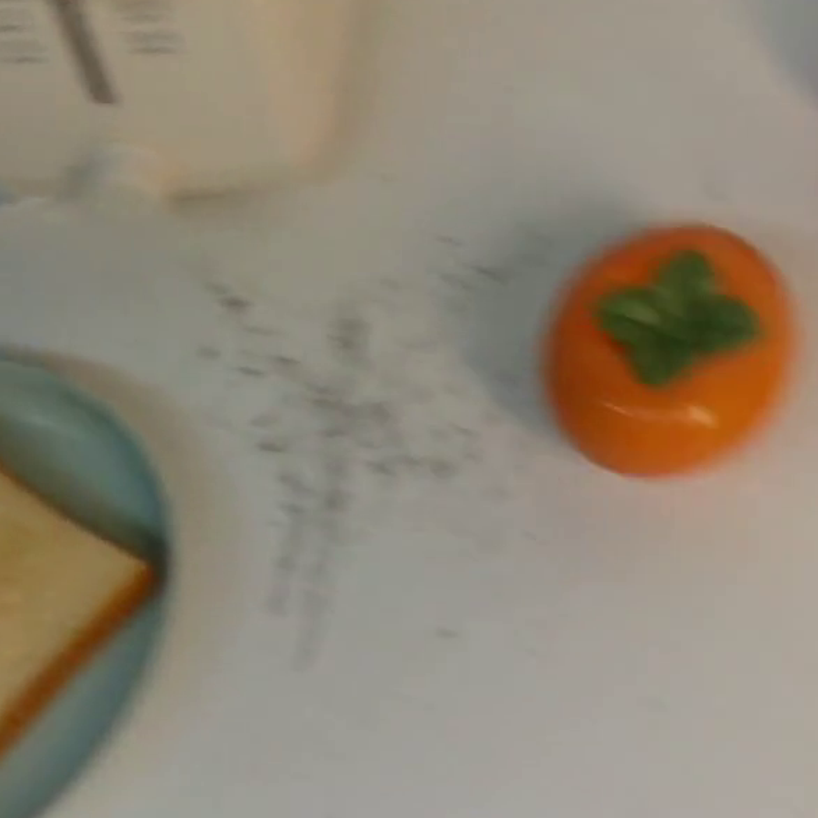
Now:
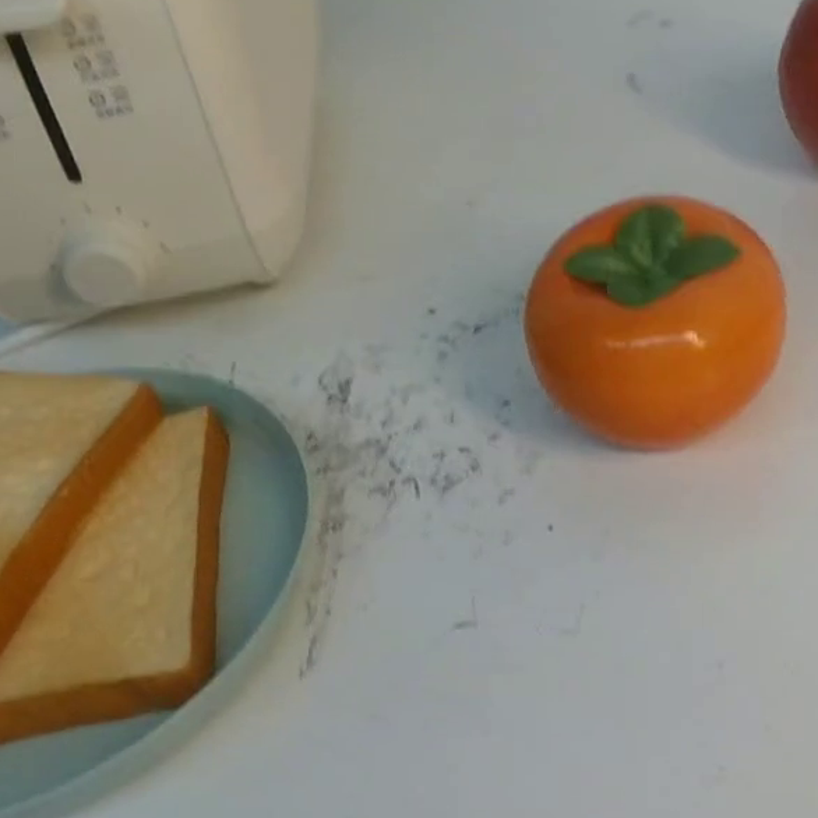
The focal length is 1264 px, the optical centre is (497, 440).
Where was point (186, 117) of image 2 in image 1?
[224, 65]
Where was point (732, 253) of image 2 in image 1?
[750, 332]
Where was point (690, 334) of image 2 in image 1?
[699, 411]
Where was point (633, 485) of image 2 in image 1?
[620, 502]
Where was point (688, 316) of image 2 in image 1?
[700, 395]
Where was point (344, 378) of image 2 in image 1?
[353, 318]
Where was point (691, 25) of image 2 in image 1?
out of view
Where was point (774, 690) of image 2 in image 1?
[713, 743]
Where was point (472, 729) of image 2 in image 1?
[460, 739]
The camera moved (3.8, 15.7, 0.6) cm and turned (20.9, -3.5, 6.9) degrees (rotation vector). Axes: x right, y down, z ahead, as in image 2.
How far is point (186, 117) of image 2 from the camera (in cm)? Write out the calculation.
Same point in image 1: (224, 65)
Lens distortion: small
Without the rotation = (224, 65) rotated by (-20.9, 3.5, -6.9) degrees = (299, 566)
Parallax in y = 566 - 117 = 449 px
Pixels from centre = 566 - 440 = 126 px
Depth = (focal length * move down - pixels from centre * move ahead) / parallax = (1264 * 15.7 - 126 * 0.6) / 449 = (19844.8 - 75.6) / 449 = 19769.2 / 449 = 44.0 cm
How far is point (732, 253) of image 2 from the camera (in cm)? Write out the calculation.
Same point in image 1: (750, 332)
Lens distortion: small
Without the rotation = (750, 332) rotated by (-20.9, 3.5, -6.9) degrees = (855, 767)
Parallax in y = 767 - 253 = 514 px
Pixels from centre = 767 - 440 = 327 px
Depth = (focal length * move down - pixels from centre * move ahead) / parallax = (1264 * 15.7 - 327 * 0.6) / 514 = (19844.8 - 196.2) / 514 = 19648.6 / 514 = 38.2 cm
